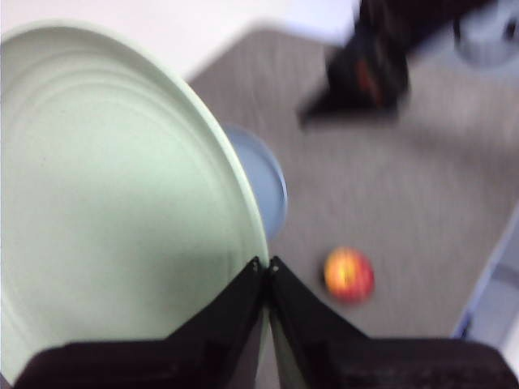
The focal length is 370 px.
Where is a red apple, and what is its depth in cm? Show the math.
Location: (349, 275)
Endpoints: (323, 275), (374, 275)
Apparent size = 374 - 323 = 51 px
True size ≈ 7.2 cm
Distance = focal length * true size / apparent size = 370 * 7.2 / 51 = 52.2 cm
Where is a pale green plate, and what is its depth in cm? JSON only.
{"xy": [106, 220], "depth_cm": 16.7}
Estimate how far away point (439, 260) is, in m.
0.57
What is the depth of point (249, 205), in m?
0.14
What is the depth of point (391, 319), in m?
0.54
